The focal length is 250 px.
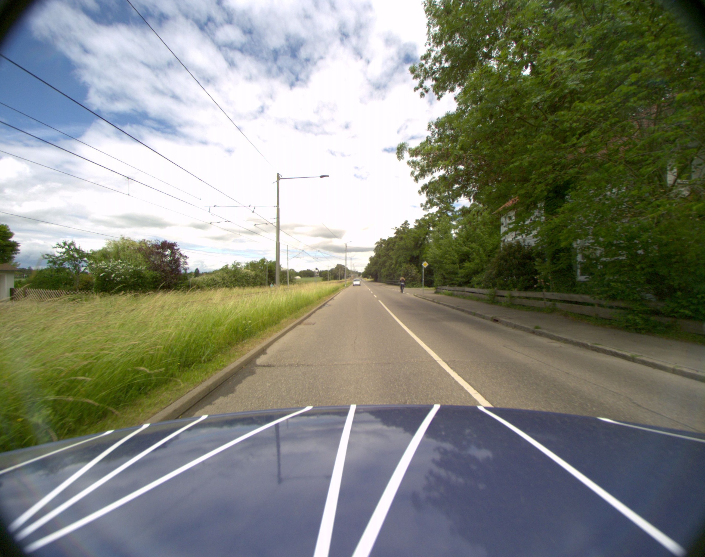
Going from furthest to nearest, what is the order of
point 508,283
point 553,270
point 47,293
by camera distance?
point 47,293 > point 508,283 > point 553,270

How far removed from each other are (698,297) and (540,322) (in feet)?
11.0

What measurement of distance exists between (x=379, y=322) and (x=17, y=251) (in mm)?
22704

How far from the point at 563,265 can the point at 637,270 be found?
2.53 m

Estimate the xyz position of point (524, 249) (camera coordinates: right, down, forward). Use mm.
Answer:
(9893, -1833, 14371)

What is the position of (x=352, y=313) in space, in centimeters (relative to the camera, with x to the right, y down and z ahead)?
(-8, 157, 1202)

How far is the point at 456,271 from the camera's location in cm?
2243

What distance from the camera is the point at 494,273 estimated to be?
14333mm

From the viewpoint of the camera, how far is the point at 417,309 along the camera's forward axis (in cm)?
1299

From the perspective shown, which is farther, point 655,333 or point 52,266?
point 52,266

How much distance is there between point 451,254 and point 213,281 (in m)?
31.9

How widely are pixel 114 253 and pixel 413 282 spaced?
60.0 metres

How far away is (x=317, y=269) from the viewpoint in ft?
86.1

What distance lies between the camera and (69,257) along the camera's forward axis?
880 inches

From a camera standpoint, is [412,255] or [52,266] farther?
[412,255]

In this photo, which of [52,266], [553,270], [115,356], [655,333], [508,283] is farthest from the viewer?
[52,266]

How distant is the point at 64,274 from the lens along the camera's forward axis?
25.2 meters

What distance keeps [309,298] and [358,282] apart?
4194 centimetres

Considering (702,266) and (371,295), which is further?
(371,295)

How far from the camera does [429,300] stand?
1805cm

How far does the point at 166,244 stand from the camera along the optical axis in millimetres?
27356

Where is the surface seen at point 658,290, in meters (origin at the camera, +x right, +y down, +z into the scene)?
(7.68, 0.23, 6.25)

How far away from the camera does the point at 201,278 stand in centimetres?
3543
